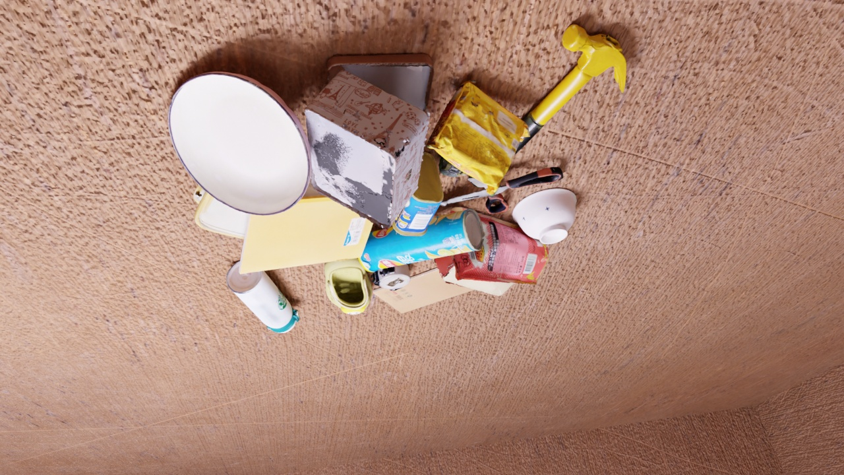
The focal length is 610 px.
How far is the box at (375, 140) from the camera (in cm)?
78.5
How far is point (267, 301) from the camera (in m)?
1.127
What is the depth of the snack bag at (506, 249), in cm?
108.5
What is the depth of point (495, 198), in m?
0.965
